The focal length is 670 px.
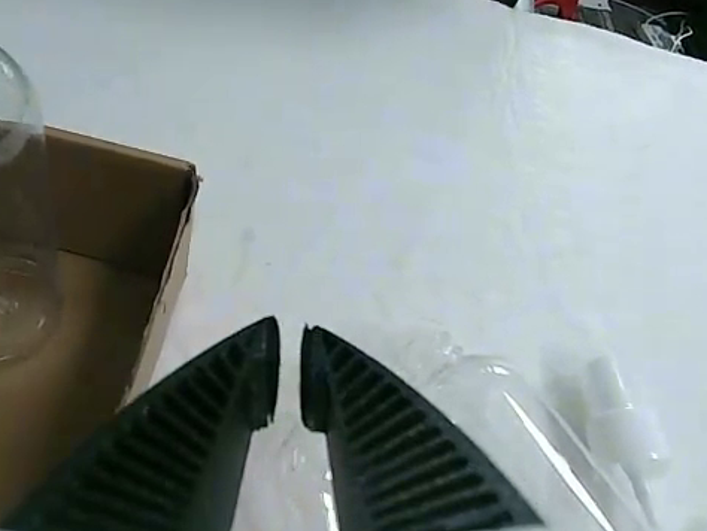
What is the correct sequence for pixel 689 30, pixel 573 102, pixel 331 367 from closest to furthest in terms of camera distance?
pixel 331 367 → pixel 573 102 → pixel 689 30

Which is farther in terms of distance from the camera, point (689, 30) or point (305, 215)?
point (689, 30)

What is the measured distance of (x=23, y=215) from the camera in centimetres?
18.0

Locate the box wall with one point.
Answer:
(167, 273)

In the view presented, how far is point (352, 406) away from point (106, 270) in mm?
155

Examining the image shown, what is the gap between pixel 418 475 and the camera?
93 mm

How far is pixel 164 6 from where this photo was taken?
363 millimetres

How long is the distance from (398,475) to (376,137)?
0.254 metres

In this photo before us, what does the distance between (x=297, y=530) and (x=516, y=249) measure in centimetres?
16.1

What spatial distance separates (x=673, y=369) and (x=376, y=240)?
12.9 centimetres

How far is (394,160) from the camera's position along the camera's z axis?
0.323 meters

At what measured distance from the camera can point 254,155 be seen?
30.1 centimetres

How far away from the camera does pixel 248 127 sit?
12.32 inches

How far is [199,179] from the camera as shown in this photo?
20.0 cm

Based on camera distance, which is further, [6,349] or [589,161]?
[589,161]

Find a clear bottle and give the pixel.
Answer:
(533,436)

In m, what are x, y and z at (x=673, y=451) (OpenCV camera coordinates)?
(0.115, 0.067, 0.249)

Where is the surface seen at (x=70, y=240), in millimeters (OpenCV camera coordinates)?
(-96, -8, 225)

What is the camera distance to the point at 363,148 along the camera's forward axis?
0.324 m
